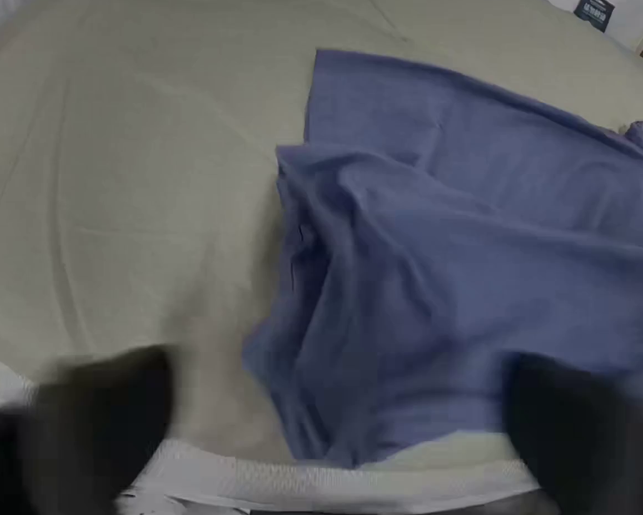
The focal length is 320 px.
Which has the lower depth value, the spot at pixel (145, 109) or the spot at pixel (101, 258)?
the spot at pixel (101, 258)

Tell me: the spot at pixel (78, 297) or the spot at pixel (501, 142), which is nearer the camera?
the spot at pixel (78, 297)

how far away is the spot at pixel (132, 3) from the camera in this shot
(Unit: m)
0.323 m

Going by depth from the camera, is the spot at pixel (298, 141) the nearer one relative to the spot at pixel (151, 222)?
no

Please give distance of the spot at pixel (151, 222) from the spot at pixel (132, 3). (Unit: m)
0.429 m

I'm wondering how far the spot at pixel (145, 109) is from the spot at pixel (298, 141). (Unit: m)
0.141 m

